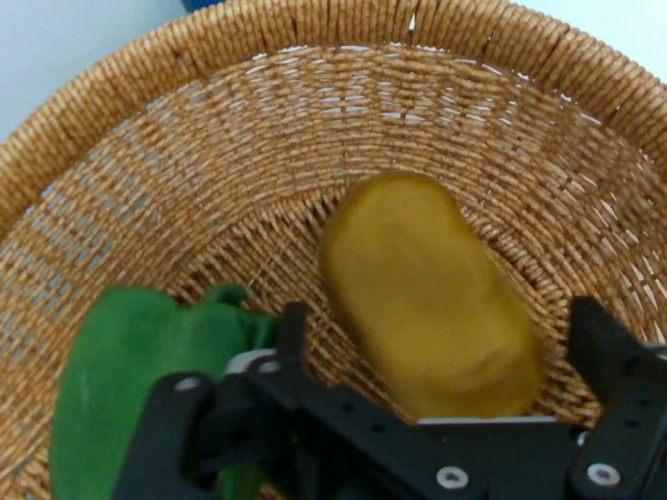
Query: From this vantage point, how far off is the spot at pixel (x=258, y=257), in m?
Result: About 0.253 m from the camera.
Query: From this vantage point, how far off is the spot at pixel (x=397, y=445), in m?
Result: About 0.104 m from the camera.
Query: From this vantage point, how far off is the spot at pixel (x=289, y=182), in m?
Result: About 0.258 m from the camera.
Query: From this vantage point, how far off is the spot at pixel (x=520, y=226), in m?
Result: About 0.241 m from the camera.
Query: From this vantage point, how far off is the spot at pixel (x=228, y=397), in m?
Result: About 0.136 m from the camera.
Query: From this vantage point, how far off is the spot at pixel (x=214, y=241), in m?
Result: About 0.256 m from the camera.
